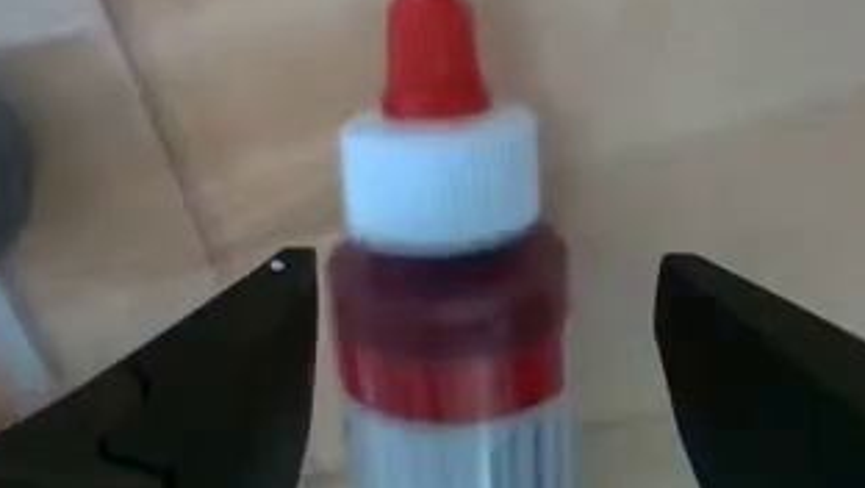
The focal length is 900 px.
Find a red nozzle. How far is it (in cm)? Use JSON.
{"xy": [439, 90], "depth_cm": 12.2}
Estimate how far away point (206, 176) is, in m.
0.16
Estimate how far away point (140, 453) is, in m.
0.06
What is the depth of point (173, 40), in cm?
15.7
